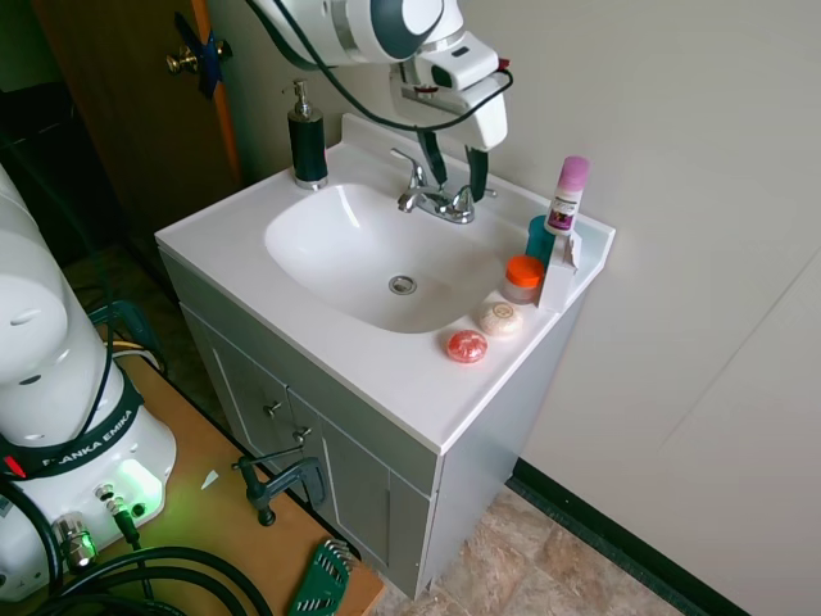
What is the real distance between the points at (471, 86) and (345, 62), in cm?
14.0
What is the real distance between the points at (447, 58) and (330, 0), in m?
0.141
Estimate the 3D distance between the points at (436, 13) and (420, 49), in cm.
6.5
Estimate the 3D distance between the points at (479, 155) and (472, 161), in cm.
1.0
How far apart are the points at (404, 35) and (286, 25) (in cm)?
12.8
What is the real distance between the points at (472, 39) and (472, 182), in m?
0.173
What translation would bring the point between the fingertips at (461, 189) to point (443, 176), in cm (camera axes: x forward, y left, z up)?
2.2, 2.5, 2.5
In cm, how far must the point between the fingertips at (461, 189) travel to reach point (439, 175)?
4.3
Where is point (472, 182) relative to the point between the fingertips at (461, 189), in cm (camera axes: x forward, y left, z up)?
-5.8, -1.0, -0.5
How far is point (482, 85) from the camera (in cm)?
56.4
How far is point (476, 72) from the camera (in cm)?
55.0
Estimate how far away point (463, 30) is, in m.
0.575
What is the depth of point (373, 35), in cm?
47.6
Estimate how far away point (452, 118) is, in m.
0.619
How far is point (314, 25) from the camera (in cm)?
49.8
